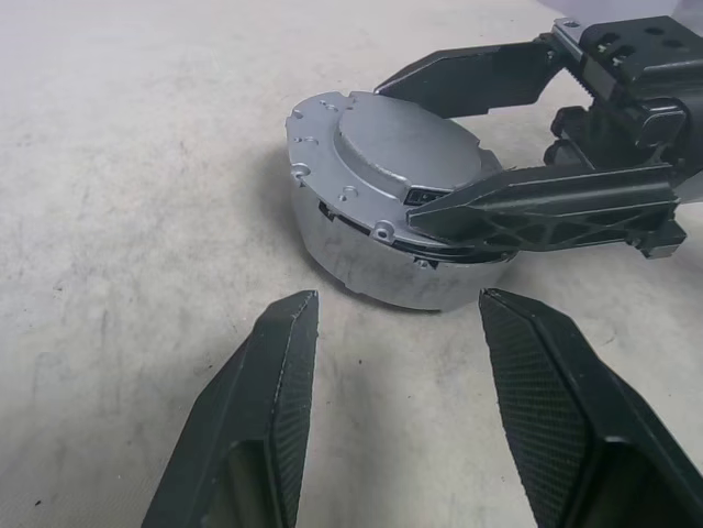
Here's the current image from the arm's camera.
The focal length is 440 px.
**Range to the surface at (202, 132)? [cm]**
~20.3cm

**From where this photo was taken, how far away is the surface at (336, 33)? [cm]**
~29.7cm

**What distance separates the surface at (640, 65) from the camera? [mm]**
~126mm

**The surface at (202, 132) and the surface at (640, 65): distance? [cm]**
~17.4cm

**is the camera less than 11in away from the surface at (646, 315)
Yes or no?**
yes

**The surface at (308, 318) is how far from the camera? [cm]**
~10.2cm

